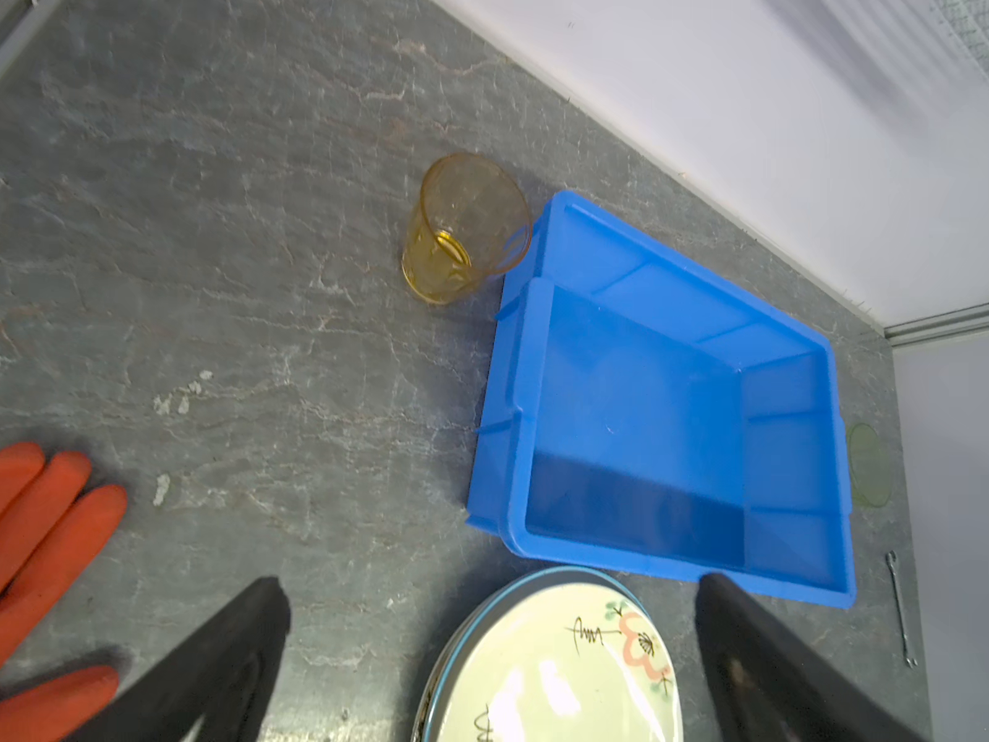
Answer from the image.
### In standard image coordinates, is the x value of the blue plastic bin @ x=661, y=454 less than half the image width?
no

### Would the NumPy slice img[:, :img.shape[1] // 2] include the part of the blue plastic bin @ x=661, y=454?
no

